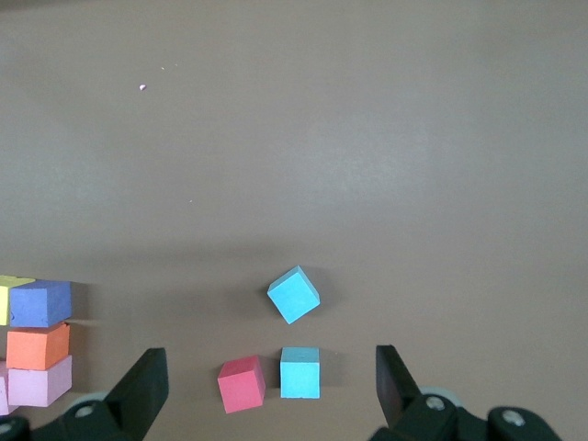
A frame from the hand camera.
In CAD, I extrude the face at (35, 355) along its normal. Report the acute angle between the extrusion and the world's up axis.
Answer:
0 degrees
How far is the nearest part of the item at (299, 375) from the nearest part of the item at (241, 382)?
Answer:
25 mm
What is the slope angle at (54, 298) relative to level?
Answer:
88 degrees
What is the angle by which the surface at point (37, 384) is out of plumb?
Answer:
90 degrees
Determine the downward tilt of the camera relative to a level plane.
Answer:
86 degrees
